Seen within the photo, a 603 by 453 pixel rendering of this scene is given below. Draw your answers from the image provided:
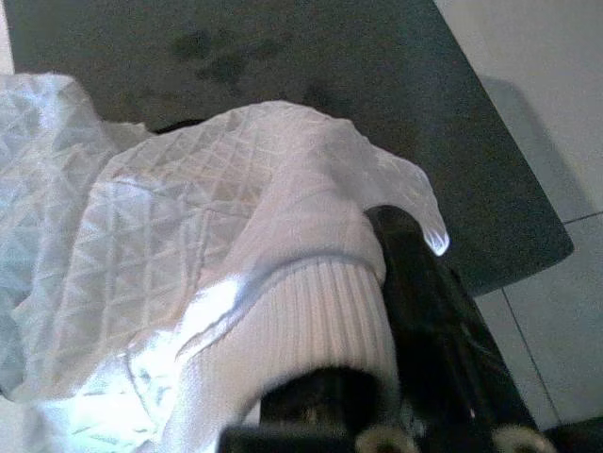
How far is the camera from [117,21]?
1.405 ft

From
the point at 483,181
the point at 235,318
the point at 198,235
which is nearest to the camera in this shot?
the point at 235,318

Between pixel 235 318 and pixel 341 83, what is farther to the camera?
pixel 341 83

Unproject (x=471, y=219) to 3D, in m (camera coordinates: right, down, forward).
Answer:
(0.150, -0.005, 0.337)

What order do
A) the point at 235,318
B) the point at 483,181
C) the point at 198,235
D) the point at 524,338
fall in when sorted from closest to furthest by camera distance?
the point at 235,318 → the point at 198,235 → the point at 483,181 → the point at 524,338

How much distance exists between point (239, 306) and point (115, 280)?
5.7 centimetres

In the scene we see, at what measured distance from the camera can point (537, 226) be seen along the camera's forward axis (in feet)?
1.106

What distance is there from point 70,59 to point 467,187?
1.470 feet

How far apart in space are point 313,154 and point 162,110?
0.339 metres

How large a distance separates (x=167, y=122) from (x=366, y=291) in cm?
37.7

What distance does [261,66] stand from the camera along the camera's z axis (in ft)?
1.282

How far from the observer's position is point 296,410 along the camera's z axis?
66 mm

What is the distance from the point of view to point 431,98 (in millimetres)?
364

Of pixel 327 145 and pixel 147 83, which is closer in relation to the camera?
pixel 327 145

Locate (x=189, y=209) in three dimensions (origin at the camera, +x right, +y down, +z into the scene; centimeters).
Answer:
(-3.5, -0.5, 11.6)

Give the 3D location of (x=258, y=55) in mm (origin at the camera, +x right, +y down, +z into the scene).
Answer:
(-47, -177, 394)

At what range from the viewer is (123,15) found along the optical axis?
0.429m

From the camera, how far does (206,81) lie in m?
0.394

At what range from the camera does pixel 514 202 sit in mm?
342

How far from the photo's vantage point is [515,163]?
34.8 centimetres

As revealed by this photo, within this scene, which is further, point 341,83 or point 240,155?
point 341,83

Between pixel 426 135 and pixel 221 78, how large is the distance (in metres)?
0.215

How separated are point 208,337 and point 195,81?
379 millimetres
